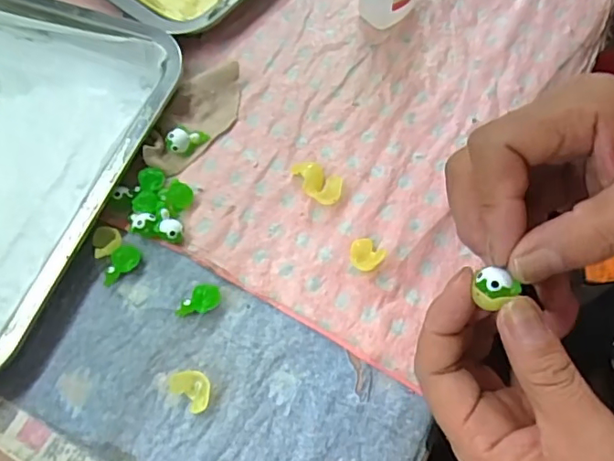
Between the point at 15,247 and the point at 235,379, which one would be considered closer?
the point at 235,379

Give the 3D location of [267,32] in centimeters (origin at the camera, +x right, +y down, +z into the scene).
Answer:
(-3.0, -14.7, 40.3)

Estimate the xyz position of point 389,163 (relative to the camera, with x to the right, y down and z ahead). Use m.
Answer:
(0.054, -0.044, 0.352)

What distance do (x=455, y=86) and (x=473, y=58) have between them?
2.7cm

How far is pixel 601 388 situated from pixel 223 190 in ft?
0.82

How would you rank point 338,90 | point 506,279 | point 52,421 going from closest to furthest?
1. point 506,279
2. point 52,421
3. point 338,90

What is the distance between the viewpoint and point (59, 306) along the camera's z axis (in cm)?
32.1

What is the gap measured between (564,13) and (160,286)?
338mm

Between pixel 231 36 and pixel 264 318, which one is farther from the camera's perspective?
pixel 231 36

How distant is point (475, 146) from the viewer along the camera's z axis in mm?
226

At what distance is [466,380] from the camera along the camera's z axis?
0.24 meters

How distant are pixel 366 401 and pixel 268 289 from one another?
84 mm

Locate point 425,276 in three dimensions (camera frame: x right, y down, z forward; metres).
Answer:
(0.071, 0.028, 0.324)

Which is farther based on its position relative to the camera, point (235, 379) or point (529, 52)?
point (529, 52)

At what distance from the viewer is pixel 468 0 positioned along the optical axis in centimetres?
40.0

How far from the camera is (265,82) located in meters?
0.38

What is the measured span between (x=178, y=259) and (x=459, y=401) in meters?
0.18

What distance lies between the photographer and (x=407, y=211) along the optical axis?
338 millimetres

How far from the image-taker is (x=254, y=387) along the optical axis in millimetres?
295

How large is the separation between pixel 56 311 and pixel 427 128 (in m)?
0.26

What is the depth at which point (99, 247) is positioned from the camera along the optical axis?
1.084ft

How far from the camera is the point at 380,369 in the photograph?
0.30 metres

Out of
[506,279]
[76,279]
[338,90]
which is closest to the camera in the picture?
[506,279]
